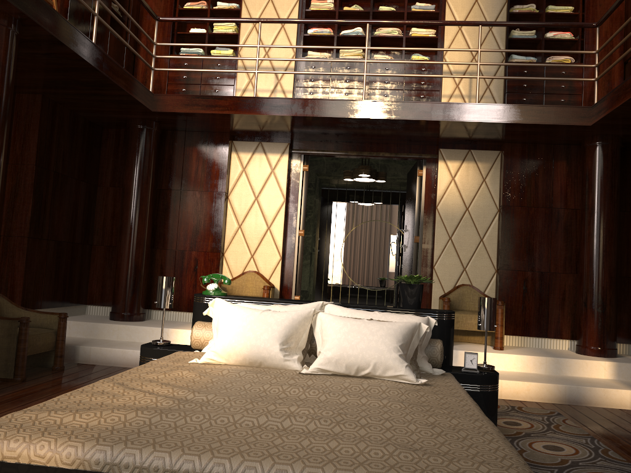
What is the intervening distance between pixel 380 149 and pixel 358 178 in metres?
0.73

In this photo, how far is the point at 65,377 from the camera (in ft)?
12.5

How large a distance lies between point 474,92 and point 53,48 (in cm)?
376

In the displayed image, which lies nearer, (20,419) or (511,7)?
(20,419)

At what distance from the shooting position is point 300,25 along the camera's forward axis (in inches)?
226

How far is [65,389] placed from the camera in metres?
3.47

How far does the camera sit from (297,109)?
15.8ft

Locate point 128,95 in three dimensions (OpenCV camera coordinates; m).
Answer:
(-1.54, -1.17, 4.50)

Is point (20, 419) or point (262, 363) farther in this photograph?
point (262, 363)

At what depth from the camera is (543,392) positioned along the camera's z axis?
399cm

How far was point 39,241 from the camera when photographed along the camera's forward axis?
470 centimetres

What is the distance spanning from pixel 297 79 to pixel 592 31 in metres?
2.95

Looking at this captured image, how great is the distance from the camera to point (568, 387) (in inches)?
156

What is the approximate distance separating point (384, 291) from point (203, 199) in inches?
114

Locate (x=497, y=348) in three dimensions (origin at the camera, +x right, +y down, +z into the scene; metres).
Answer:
(1.57, 0.97, 4.70)

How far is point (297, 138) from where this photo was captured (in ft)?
18.3

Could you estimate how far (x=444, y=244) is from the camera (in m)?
5.32

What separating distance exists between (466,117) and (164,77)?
10.4ft

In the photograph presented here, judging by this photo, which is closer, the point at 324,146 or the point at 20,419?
the point at 20,419

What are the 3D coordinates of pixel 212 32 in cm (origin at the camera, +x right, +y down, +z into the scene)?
(-111, -219, 587)

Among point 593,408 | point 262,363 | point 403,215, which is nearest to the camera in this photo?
point 262,363

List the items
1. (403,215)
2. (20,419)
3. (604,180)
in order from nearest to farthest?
(20,419), (604,180), (403,215)

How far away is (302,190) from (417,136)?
1304 mm
